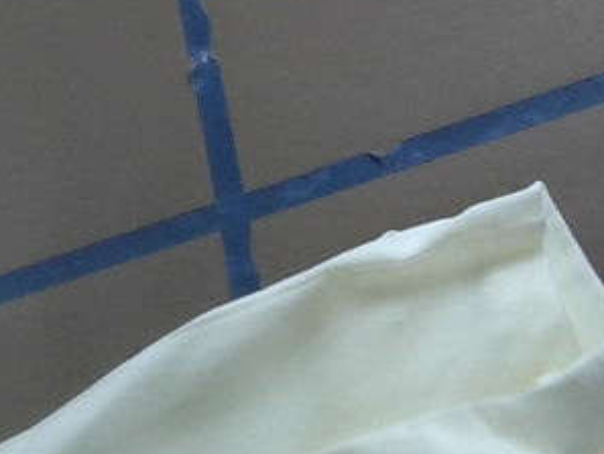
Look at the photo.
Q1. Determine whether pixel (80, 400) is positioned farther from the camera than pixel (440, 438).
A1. yes

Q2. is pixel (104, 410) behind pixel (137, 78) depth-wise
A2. no

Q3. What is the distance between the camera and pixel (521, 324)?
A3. Looks like 25.2 cm.

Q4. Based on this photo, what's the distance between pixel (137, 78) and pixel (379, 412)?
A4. 15.0 cm

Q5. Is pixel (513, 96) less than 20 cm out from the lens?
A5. no

